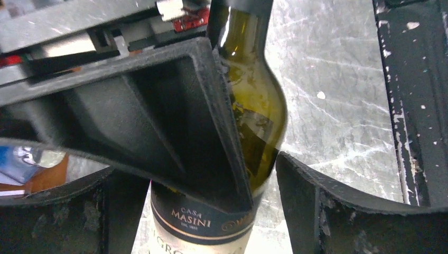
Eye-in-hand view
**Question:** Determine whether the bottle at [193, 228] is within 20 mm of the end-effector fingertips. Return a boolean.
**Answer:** False

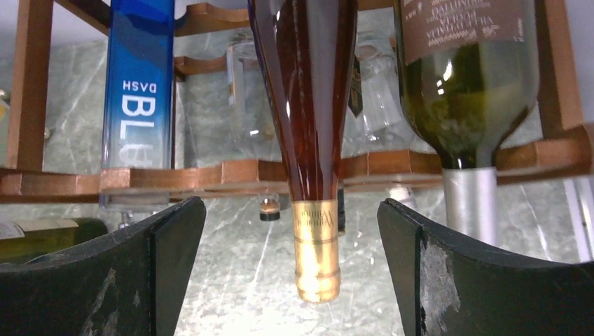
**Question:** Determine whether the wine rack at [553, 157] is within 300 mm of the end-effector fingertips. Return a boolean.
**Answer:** True

